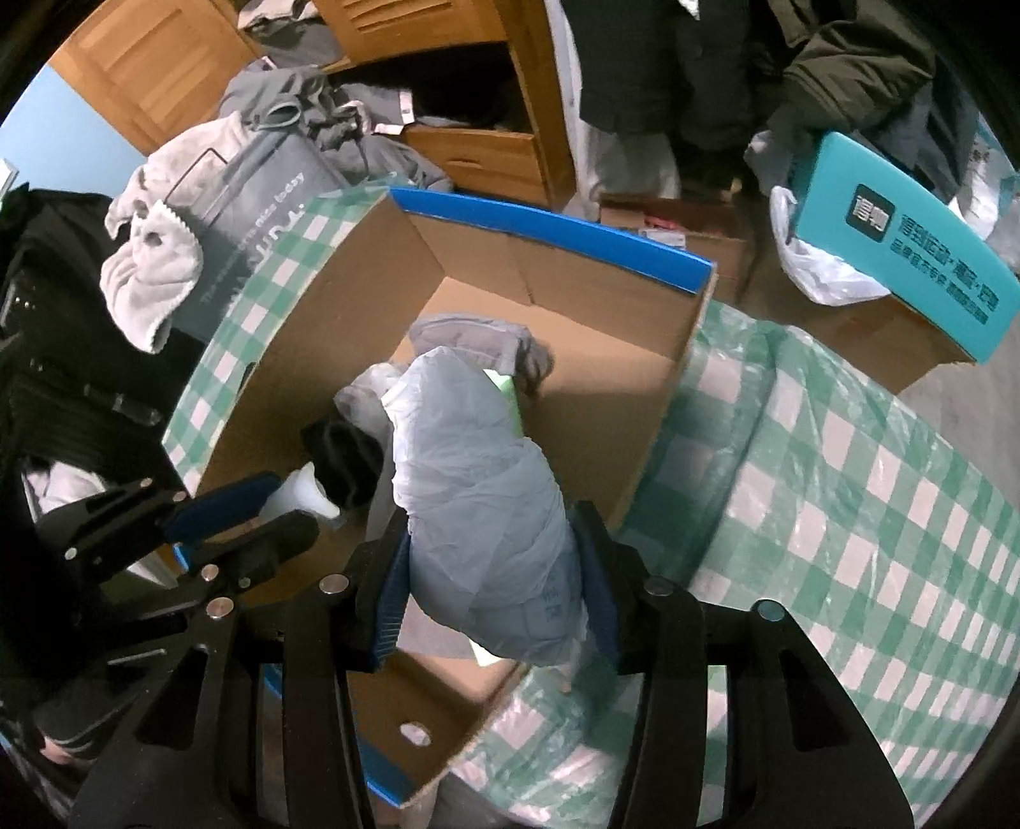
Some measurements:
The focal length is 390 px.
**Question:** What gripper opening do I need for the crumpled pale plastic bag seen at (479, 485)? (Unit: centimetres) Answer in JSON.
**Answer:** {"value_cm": 4.0}

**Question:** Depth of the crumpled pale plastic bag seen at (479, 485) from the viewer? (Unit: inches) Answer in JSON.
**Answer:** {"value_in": 3.6}

